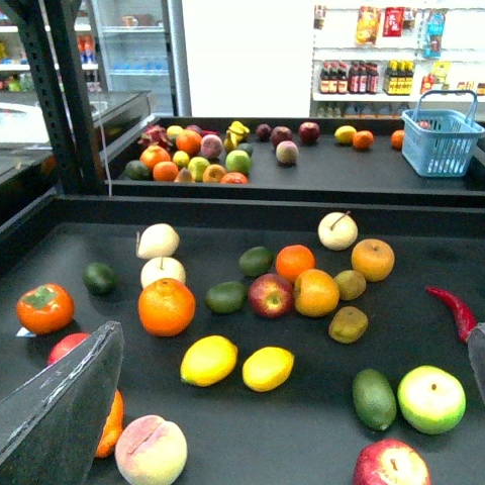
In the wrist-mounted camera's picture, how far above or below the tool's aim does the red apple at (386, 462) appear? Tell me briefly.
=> You need 36.1 cm down.
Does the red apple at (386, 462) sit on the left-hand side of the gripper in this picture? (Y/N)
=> N.
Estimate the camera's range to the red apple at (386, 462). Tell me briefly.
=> The camera is 44.5 cm from the red apple at (386, 462).
